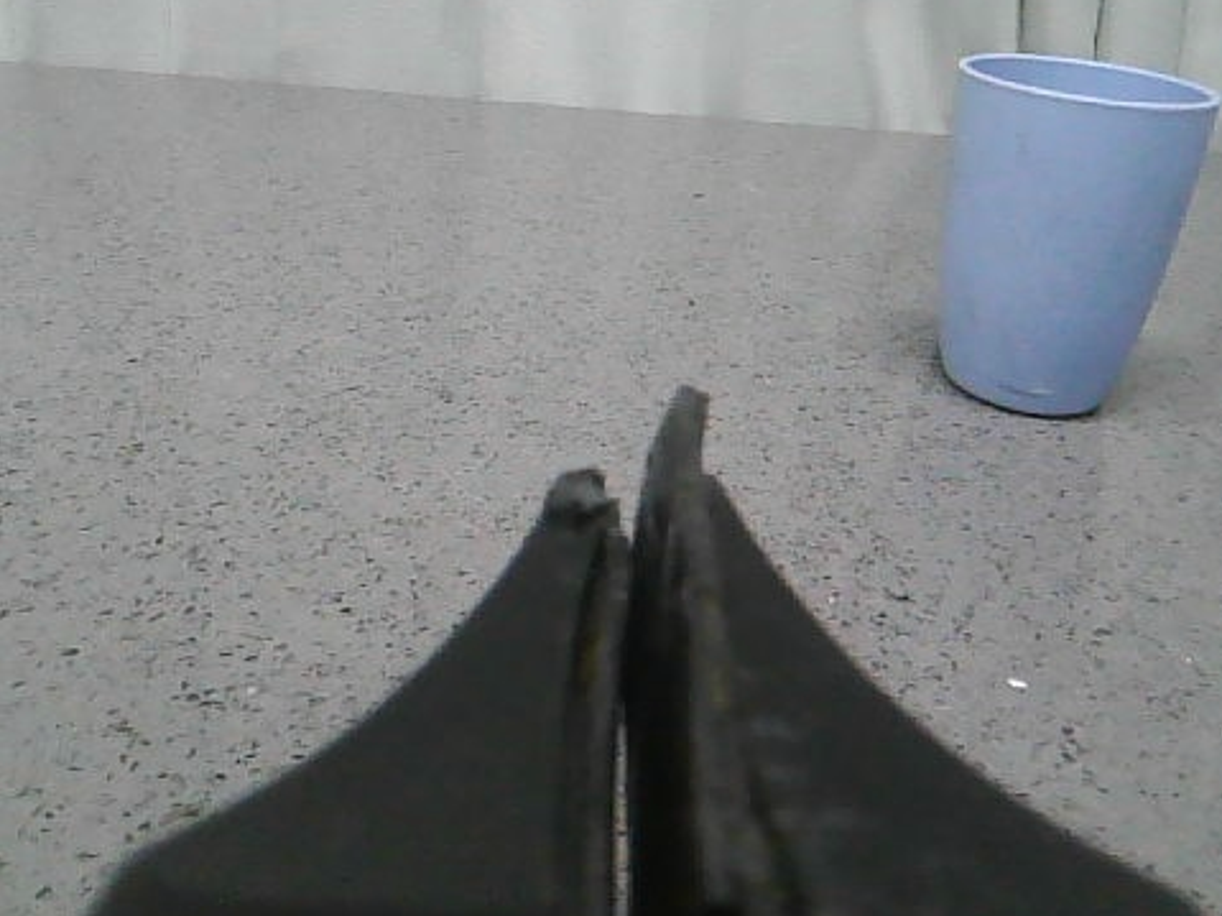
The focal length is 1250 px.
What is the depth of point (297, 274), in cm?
46.9
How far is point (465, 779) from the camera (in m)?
0.066
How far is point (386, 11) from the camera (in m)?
0.757
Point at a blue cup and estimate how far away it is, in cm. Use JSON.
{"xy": [1072, 228], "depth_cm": 37.3}
